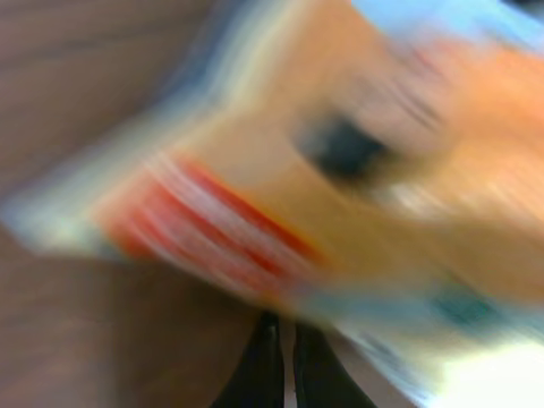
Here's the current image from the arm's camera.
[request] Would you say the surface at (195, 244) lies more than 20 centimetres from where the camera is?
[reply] no
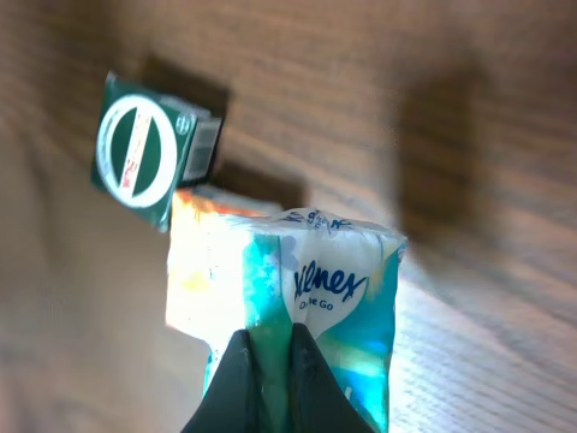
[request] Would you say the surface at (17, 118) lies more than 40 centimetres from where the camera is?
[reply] no
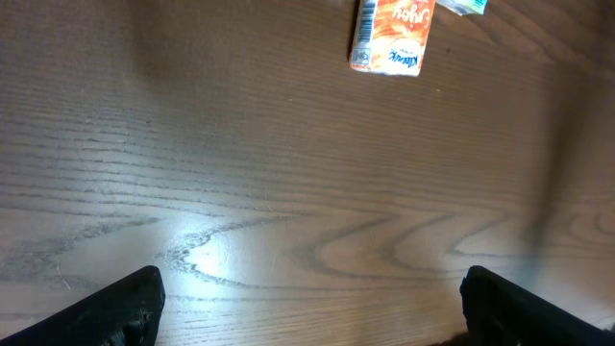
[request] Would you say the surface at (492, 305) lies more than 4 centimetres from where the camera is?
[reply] yes
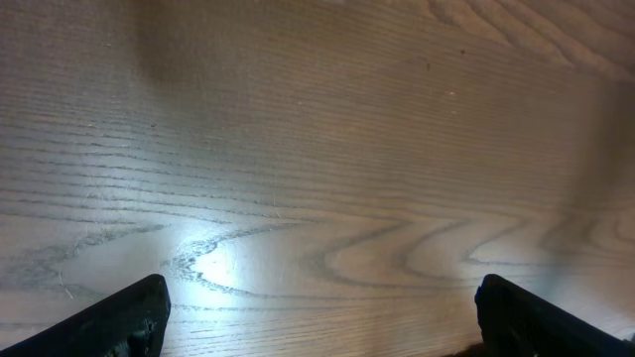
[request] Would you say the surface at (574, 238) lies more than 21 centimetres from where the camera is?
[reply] yes
